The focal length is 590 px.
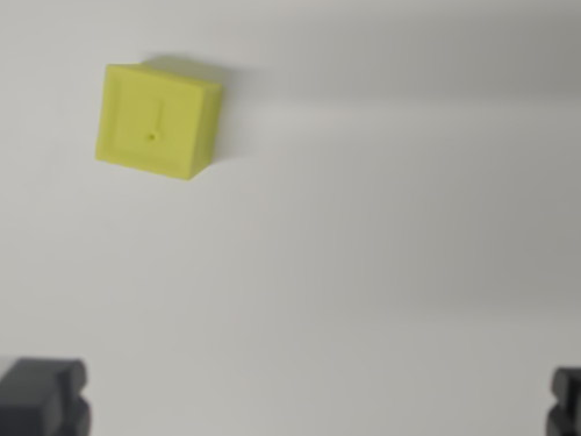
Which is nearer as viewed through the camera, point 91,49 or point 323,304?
point 91,49

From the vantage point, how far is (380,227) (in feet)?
1.299

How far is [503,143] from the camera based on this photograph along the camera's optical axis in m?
0.377

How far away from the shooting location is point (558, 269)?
0.393 meters

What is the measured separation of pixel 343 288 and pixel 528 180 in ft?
0.468

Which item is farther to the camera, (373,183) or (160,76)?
(373,183)

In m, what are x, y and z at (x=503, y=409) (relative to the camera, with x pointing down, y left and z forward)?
(0.138, -0.154, 0.420)

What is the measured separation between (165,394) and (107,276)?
0.316 ft

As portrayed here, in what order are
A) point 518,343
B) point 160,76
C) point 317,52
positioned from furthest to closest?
point 518,343 > point 317,52 > point 160,76

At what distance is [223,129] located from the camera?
1.273 ft

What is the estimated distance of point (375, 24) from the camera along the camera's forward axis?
1.201ft

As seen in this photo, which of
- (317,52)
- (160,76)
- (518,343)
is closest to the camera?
(160,76)

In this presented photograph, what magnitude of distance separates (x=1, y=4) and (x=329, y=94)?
20.9 cm

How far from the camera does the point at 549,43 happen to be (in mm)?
361

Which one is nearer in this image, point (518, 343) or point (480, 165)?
point (480, 165)

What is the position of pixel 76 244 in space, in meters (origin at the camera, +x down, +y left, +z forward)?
(0.018, 0.145, 0.414)

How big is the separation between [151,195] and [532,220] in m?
0.255

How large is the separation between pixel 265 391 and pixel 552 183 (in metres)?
0.245

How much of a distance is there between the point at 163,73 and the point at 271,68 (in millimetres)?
66

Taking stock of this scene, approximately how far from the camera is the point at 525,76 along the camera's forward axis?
0.366m

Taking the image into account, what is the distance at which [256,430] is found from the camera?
437mm

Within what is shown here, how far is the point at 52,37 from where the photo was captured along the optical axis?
0.381 meters

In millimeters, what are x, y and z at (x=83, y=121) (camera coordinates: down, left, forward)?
(-62, 133, 393)
